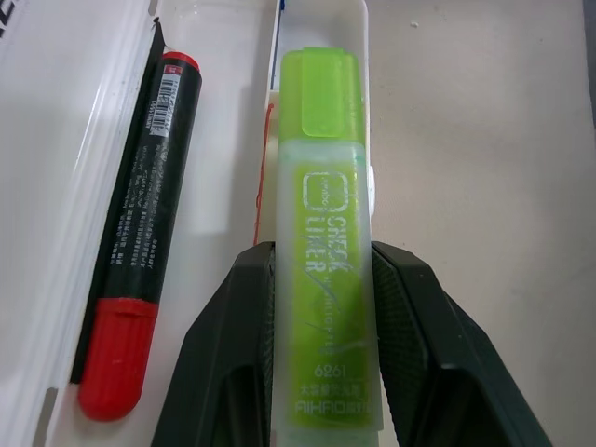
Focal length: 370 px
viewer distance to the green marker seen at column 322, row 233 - 0.089 m
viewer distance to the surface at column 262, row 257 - 0.085 m
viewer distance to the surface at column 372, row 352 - 0.081 m
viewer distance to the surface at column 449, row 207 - 0.135 m
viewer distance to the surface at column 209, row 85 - 0.147 m
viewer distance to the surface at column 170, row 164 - 0.128 m
